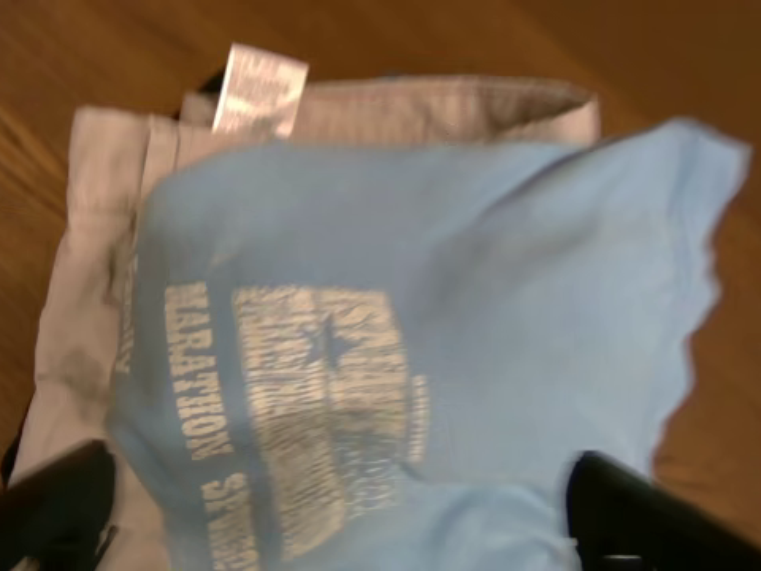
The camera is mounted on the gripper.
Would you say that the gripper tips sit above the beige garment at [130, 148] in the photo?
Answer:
no
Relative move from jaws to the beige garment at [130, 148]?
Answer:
left: 8.8 centimeters, then up: 3.0 centimeters, then forward: 14.4 centimeters
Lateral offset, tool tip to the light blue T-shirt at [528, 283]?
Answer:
right: 6.7 centimeters
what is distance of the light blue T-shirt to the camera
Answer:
roughly 18.5 centimeters
